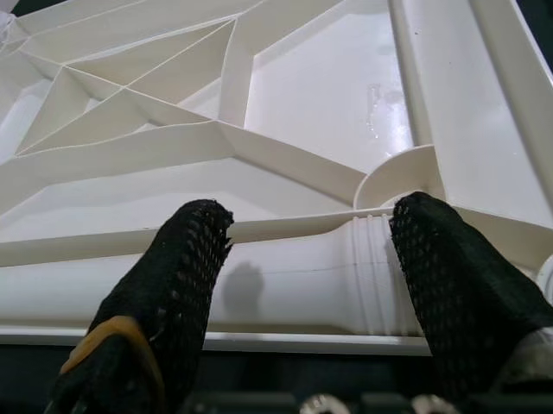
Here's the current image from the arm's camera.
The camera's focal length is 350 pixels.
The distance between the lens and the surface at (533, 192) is 0.150 metres.
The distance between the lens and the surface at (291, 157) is 0.202 metres.
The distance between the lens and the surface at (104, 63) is 0.333 metres.
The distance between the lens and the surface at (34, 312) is 0.173 metres.
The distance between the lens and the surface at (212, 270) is 0.089 metres.
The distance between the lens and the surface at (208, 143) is 0.237 metres.
